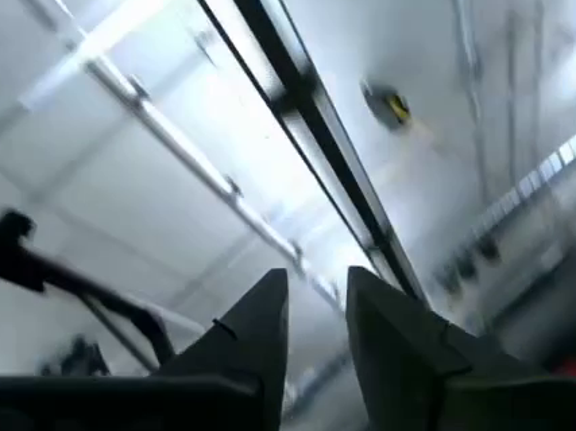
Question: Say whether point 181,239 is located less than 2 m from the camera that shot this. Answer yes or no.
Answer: No

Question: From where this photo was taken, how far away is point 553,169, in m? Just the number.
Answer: 4.46

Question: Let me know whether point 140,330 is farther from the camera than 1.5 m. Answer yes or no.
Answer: No

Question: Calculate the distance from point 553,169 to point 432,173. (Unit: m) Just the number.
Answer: 1.73

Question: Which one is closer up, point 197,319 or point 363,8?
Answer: point 363,8

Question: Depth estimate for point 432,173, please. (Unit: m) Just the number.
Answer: 3.60

